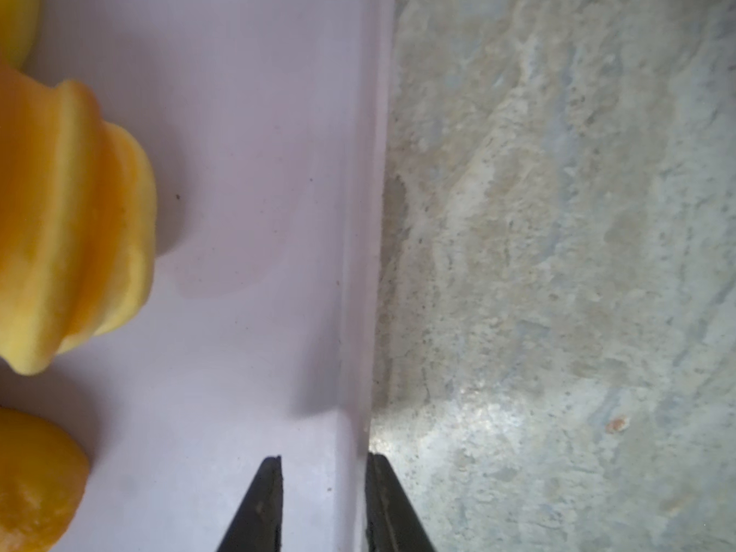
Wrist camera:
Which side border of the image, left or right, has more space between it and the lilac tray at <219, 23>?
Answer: Right.
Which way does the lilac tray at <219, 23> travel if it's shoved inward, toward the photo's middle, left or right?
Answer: Right.
